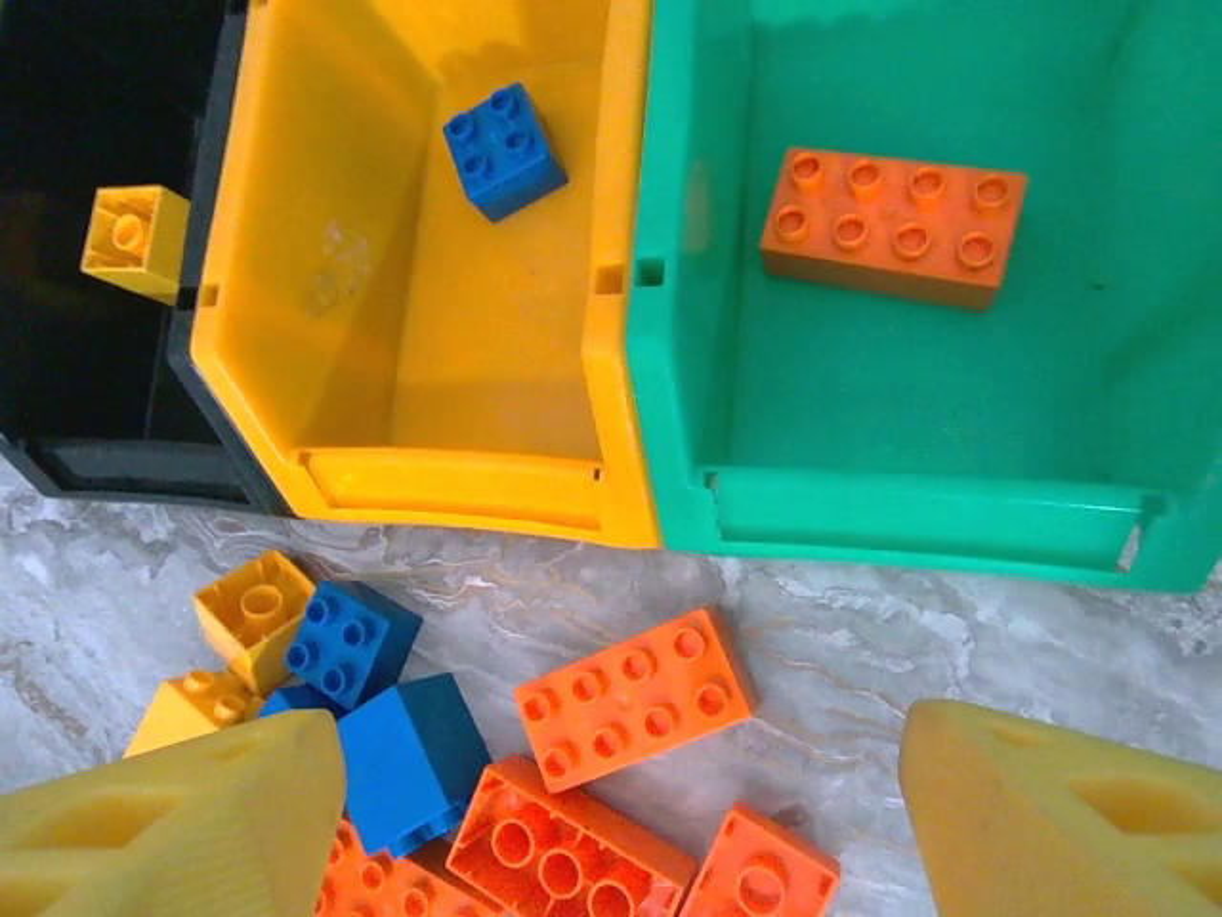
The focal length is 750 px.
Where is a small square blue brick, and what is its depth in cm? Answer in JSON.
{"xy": [354, 640], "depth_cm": 23.6}
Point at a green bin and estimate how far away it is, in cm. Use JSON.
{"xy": [1033, 438], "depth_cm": 19.8}
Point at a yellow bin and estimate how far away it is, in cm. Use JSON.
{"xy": [413, 358], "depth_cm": 26.5}
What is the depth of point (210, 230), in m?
0.203
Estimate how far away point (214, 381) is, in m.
0.201
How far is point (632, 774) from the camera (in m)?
0.223
